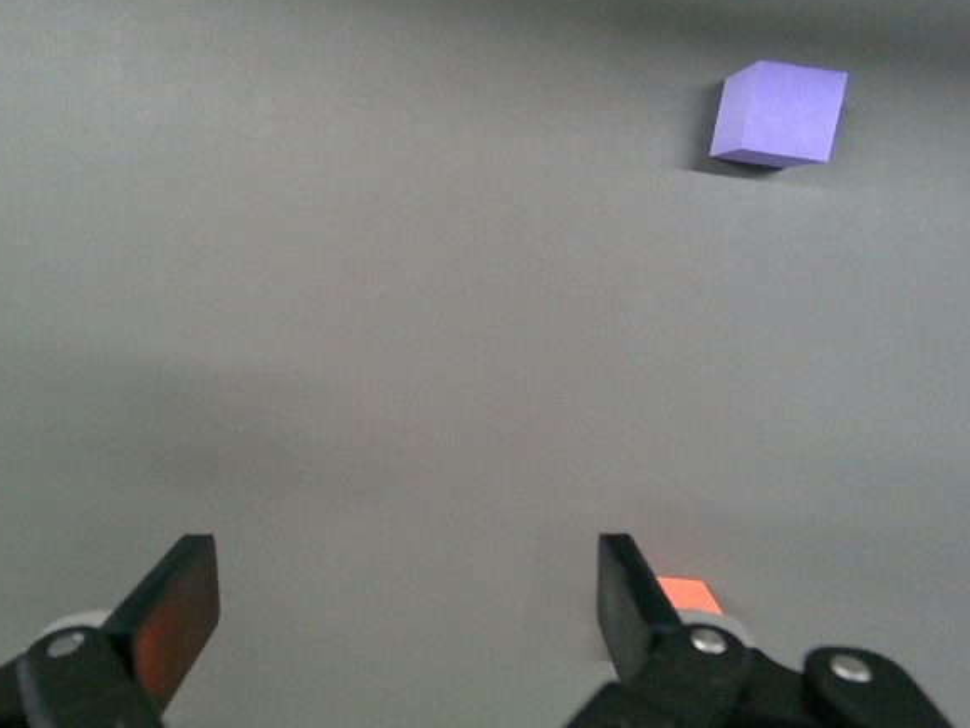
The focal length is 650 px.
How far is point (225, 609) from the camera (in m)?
0.581
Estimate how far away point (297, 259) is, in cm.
53.0
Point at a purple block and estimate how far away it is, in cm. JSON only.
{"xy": [777, 116], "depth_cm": 44.2}
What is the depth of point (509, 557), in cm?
56.3
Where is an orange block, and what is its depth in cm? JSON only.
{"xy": [688, 594], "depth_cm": 54.0}
